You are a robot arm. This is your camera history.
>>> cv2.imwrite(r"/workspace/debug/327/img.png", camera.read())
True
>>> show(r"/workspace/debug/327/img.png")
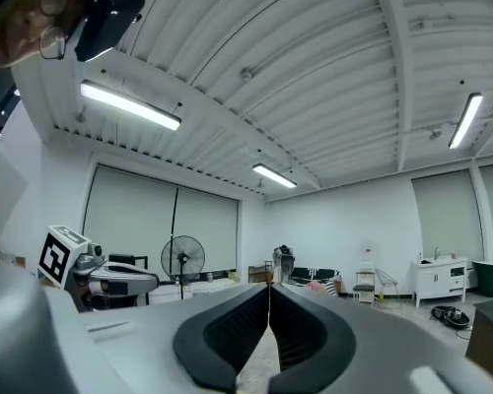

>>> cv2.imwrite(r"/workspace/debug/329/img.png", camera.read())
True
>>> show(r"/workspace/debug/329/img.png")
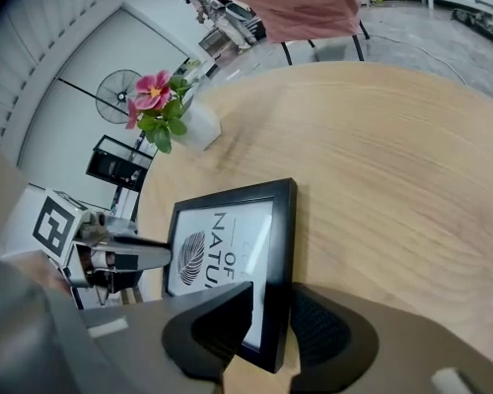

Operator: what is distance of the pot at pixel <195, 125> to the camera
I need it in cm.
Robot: approximately 23 cm
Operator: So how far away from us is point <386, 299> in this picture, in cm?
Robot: approximately 5 cm
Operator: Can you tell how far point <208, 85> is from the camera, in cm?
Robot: approximately 236 cm
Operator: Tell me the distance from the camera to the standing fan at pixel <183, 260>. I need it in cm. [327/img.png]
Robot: approximately 251 cm
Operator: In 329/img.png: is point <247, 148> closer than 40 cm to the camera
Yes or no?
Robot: yes
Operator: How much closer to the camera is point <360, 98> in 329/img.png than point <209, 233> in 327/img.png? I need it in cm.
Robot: 366 cm
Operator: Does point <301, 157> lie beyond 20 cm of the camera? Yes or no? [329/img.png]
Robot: no
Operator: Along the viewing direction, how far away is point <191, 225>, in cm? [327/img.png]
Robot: approximately 352 cm
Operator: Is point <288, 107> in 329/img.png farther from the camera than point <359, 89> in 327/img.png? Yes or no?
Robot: no
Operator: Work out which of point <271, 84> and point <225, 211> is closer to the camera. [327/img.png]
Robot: point <271, 84>
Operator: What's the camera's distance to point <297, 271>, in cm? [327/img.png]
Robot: approximately 360 cm
